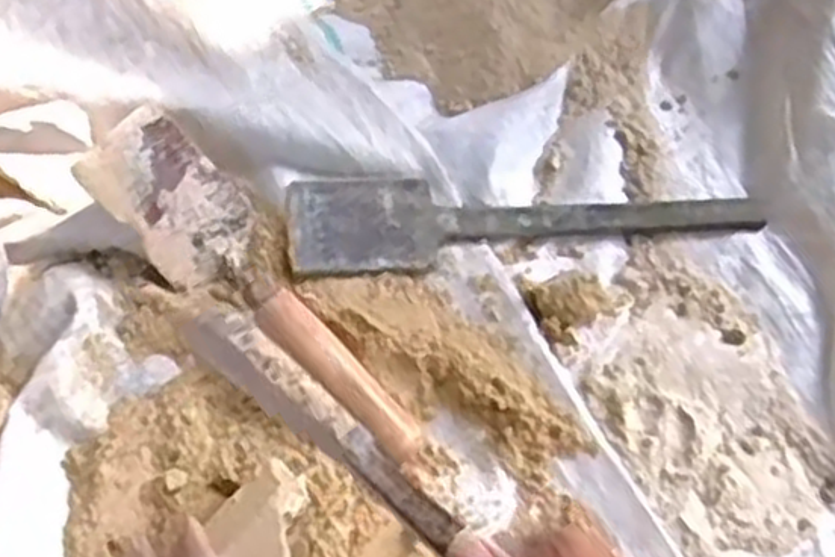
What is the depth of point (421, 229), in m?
0.677
